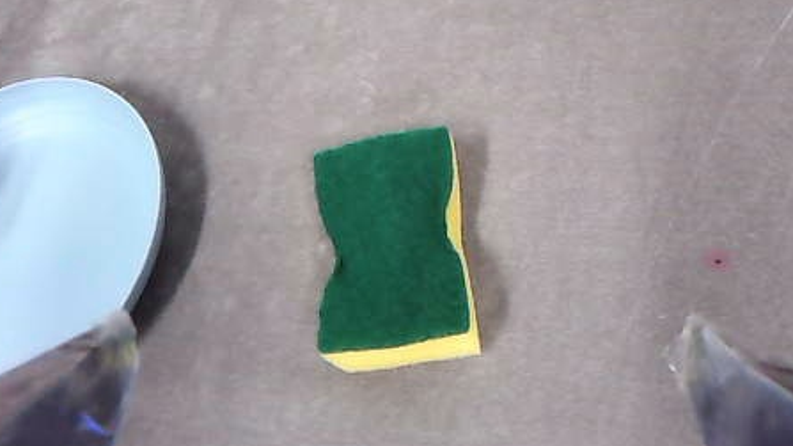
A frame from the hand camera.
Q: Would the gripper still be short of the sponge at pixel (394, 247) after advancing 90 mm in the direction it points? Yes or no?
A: yes
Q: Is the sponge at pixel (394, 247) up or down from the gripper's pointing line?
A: down
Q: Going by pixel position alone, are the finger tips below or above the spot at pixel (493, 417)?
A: above
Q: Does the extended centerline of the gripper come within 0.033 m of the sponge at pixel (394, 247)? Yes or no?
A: no
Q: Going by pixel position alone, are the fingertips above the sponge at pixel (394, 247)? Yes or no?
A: no
